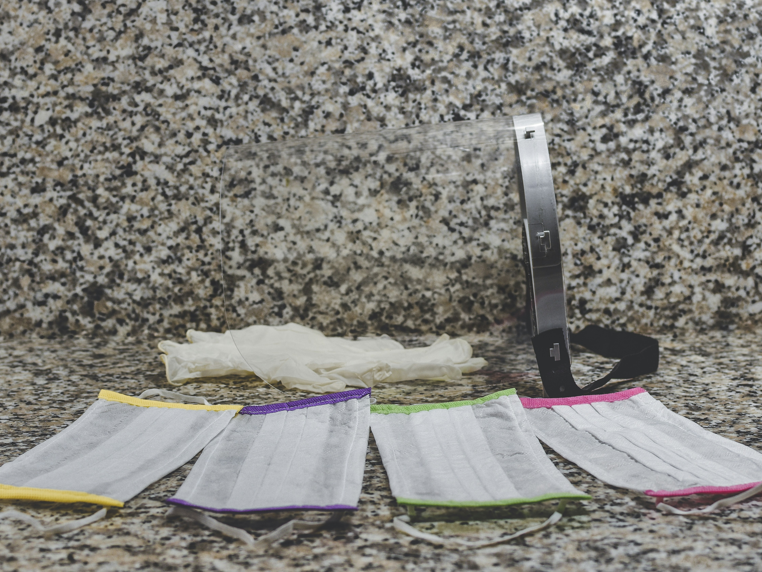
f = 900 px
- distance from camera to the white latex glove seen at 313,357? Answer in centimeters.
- Roughly 65.4 centimeters.
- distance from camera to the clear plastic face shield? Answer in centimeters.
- Roughly 62.8 centimeters.
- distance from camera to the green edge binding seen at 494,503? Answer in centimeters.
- Roughly 41.5 centimeters.
